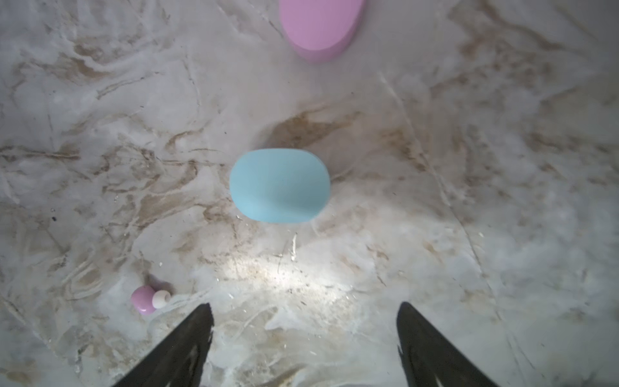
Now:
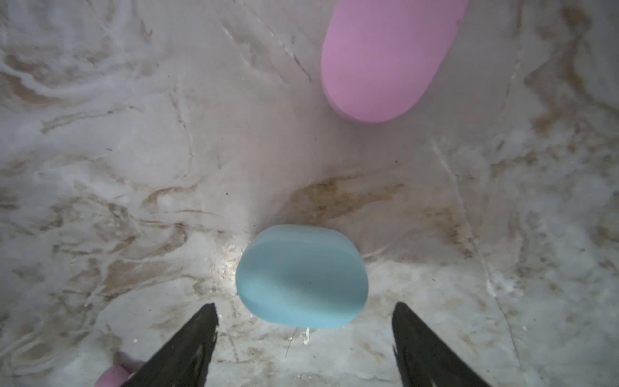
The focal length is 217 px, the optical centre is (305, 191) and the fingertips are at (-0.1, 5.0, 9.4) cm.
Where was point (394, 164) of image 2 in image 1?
[351, 96]
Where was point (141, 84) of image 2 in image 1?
[163, 55]
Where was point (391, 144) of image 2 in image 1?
[347, 79]
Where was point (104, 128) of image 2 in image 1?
[138, 90]
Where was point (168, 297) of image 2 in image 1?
[185, 223]
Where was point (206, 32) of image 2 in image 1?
[206, 10]
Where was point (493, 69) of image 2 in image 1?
[421, 9]
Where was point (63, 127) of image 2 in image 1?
[111, 93]
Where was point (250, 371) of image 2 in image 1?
[249, 288]
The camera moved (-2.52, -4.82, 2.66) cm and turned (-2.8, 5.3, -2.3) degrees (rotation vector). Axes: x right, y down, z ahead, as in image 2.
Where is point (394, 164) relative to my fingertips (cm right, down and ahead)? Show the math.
Match in image 1: (351, 96)
Lens distortion: small
Without the rotation = (351, 96) rotated by (2.8, -5.3, 2.3) degrees = (335, 86)
Disparity in y = 86 − 164 = -78 px
Pixels from centre = 86 − 191 = -105 px
Depth = (focal length × move down − pixels from centre × move ahead) ÷ disparity = (217 × (-4.82) − (-105) × 2.66) ÷ (-78) = (-1045.94 − (-279.3)) ÷ (-78) = -766.64 ÷ (-78) = 9.8 cm
Right of the camera = (x − centre x) × depth ÷ focal length = (394 − 305) × 9.8 ÷ 217 = 4.0 cm
Down from the camera = (y − centre y) × depth ÷ focal length = (164 − 191) × 9.8 ÷ 217 = -1.2 cm
From the fingertips = (right, down, depth) − fingertips = (4.0, -1.2, 9.8) − (-0.1, 5.0, 9.4) = (4.1, -6.2, 0.4) cm
Would closing now pinch that exact spot? no
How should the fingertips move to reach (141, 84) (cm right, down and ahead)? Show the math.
Match in image 1: (163, 55)
Lens distortion: small
Without the rotation = (163, 55) rotated by (2.8, -5.3, 2.3) degrees = (133, 23)
Disparity in y = 23 − 84 = -61 px
Pixels from centre = 23 − 191 = -168 px
Depth = (focal length × move down − pixels from centre × move ahead) ÷ disparity = (217 × (-4.82) − (-168) × 2.66) ÷ (-61) = (-1045.94 − (-446.88)) ÷ (-61) = -599.06 ÷ (-61) = 9.8 cm
Right of the camera ≈ -7.4 cm
Down from the camera ≈ -4.6 cm
From the fingertips = (right, down, depth) − fingertips = (-7.4, -4.6, 9.8) − (-0.1, 5.0, 9.4) = (-7.3, -9.6, 0.4) cm
Would closing now pinch that exact spot? no
